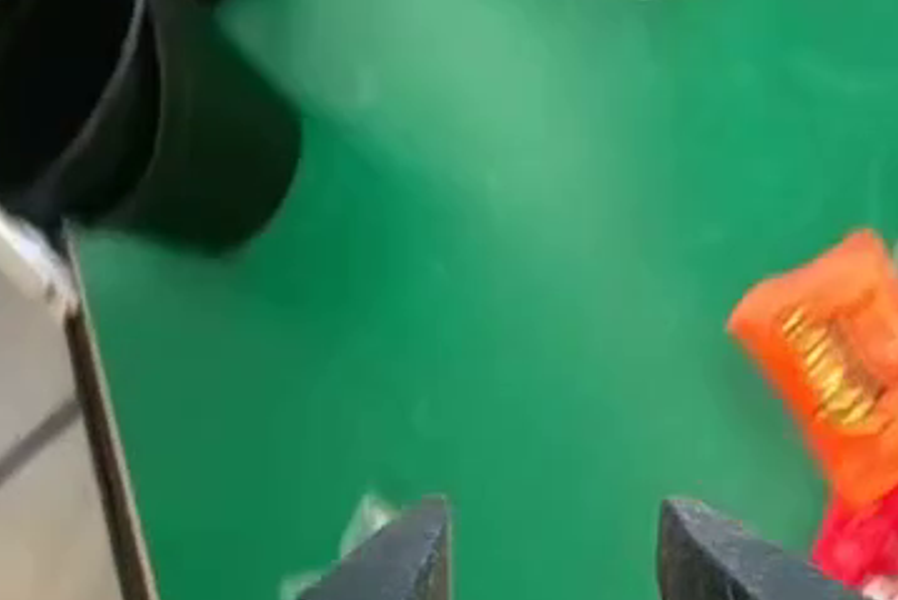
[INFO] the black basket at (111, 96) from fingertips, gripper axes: 170 millimeters to the left, 56 millimeters up, 264 millimeters forward
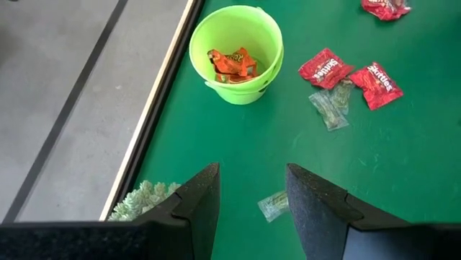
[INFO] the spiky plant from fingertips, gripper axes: 131 millimeters to the left, 138 millimeters down, 171 millimeters forward
